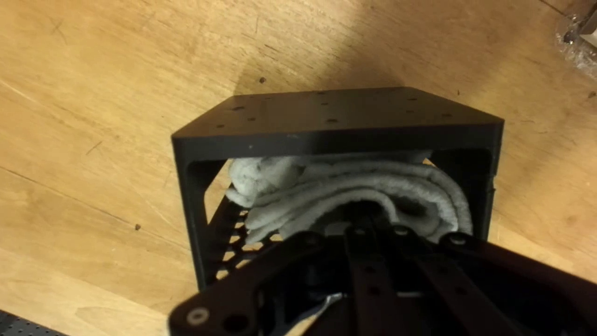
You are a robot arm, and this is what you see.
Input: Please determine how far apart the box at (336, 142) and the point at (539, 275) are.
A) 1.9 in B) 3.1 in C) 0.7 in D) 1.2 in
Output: B)
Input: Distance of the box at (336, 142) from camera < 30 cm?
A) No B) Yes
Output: B)
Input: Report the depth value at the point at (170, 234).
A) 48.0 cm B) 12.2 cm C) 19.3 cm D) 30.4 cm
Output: D)
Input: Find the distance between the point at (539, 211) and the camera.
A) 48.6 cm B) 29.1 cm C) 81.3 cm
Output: B)
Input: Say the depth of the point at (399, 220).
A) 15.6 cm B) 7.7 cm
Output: A)
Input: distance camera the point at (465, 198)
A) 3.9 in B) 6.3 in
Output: B)
